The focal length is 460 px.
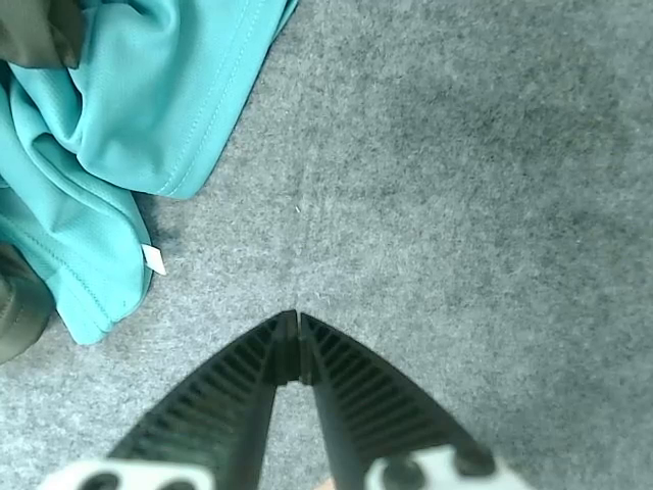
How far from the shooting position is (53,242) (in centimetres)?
22.0

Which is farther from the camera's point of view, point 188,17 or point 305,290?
point 305,290

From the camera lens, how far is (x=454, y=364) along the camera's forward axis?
0.779ft

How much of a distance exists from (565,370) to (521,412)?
0.032 meters

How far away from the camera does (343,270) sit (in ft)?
0.746

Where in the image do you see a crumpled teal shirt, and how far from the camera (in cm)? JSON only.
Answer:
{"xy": [144, 113], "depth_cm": 19.2}

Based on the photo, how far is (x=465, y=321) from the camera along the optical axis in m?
0.232

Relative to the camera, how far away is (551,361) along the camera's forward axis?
0.776ft

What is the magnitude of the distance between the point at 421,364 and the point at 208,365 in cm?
15.5

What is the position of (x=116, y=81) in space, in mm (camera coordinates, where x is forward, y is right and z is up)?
(176, -79, 63)

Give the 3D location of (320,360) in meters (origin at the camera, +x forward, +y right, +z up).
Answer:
(0.111, -0.001, -0.027)

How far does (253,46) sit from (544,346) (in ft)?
0.657

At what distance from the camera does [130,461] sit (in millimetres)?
77

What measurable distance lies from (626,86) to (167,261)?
0.227 m

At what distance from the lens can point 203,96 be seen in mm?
204

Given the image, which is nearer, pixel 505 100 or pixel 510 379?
pixel 505 100

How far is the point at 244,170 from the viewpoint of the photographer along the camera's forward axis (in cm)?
21.7

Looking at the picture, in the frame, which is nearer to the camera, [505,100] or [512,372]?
[505,100]
